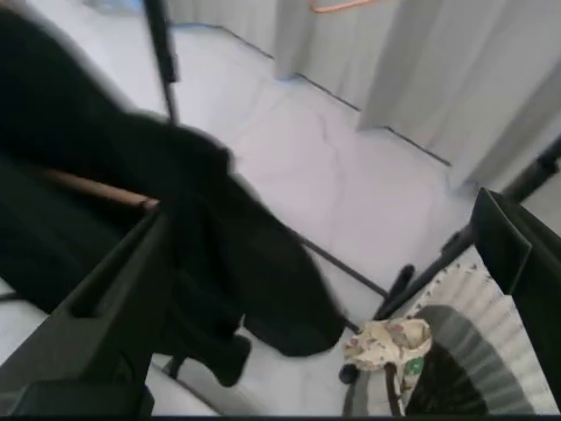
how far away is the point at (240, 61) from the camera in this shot 1.6 m
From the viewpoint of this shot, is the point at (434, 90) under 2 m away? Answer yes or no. yes
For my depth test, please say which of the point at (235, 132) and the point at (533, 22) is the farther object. the point at (235, 132)
